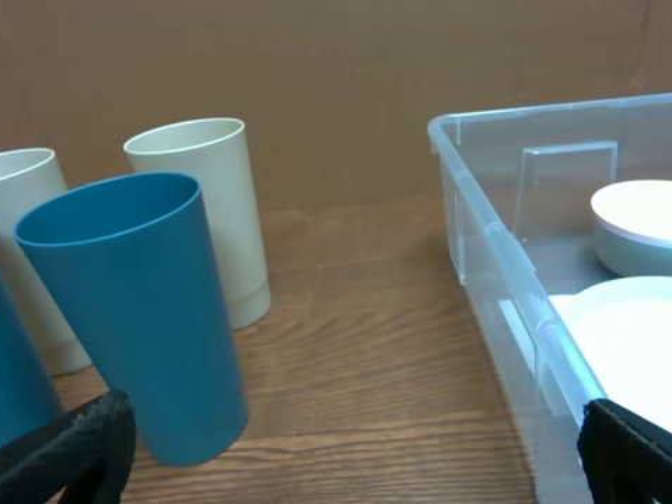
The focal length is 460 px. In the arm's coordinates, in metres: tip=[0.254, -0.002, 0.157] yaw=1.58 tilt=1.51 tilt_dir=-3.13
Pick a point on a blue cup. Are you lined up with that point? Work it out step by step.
Blue cup: pixel (112, 238)
Where the gripper would land if lowered vertically: below the picture
Offset right in the picture ≈ -0.110 m
Offset up in the picture ≈ 0.110 m
Picture right, in the arm's axes = (cos(yaw), sin(yaw)) = (cos(1.58), sin(1.58)) = (-0.009, 1.000)
Picture up, in the arm's axes = (-sin(yaw), cos(yaw)) = (-1.000, -0.009)
Move = offset right × picture right + offset up × picture up = -0.110 × (-0.009, 1.000) + 0.110 × (-1.000, -0.009) = (-0.109, -0.111) m
New position = tip + move = (0.254, -0.002) + (-0.109, -0.111) = (0.145, -0.113) m
Length of the move = √((-0.109)² + (-0.111)²) = 0.156 m
Lined up (within 0.02 m)? 0.156 ≥ 0.02, so no
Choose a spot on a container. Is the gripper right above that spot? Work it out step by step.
Container: pixel (532, 156)
Where the gripper would land if lowered vertically: below the picture
Offset right in the picture ≈ 0.158 m
Offset up in the picture ≈ 0.359 m
Picture right, in the arm's axes = (cos(yaw), sin(yaw)) = (cos(1.58), sin(1.58)) = (-0.009, 1.000)
Picture up, in the arm's axes = (-sin(yaw), cos(yaw)) = (-1.000, -0.009)
Move = offset right × picture right + offset up × picture up = 0.158 × (-0.009, 1.000) + 0.359 × (-1.000, -0.009) = (-0.360, 0.155) m
New position = tip + move = (0.254, -0.002) + (-0.360, 0.155) = (-0.106, 0.153) m
Length of the move = √((-0.360)² + 0.155²) = 0.392 m
Lined up (within 0.02 m)? 0.392 ≥ 0.02, so no
